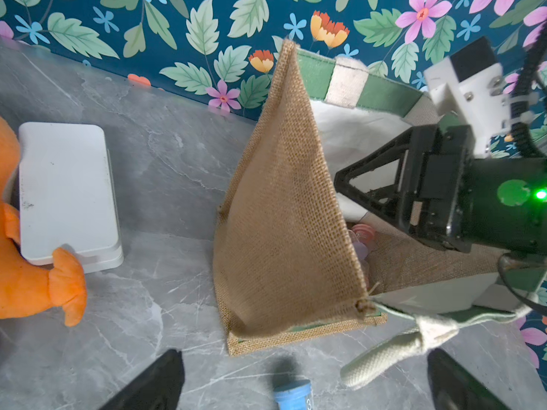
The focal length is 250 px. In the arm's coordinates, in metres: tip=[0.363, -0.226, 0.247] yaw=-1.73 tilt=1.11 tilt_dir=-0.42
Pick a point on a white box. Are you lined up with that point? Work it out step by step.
White box: at (66, 192)
Spot straight below the gripper: (210, 383)
Error right in the picture ≈ -0.168 m
Error up in the picture ≈ 0.141 m
Picture right, in the arm's axes = (cos(yaw), sin(yaw)) = (cos(-1.73), sin(-1.73)) = (-0.159, -0.987)
Picture up, in the arm's axes = (-sin(yaw), cos(yaw)) = (0.987, -0.159)
Move = error right · picture right + error up · picture up = -0.168 · (-0.159, -0.987) + 0.141 · (0.987, -0.159) = (0.166, 0.143) m
Goal = tip + move = (0.363, -0.226) + (0.166, 0.143) = (0.529, -0.083) m
Distance to move = √(0.166² + 0.143²) = 0.219 m
Lined up (within 0.02 m)? 0.219 ≥ 0.02, so no
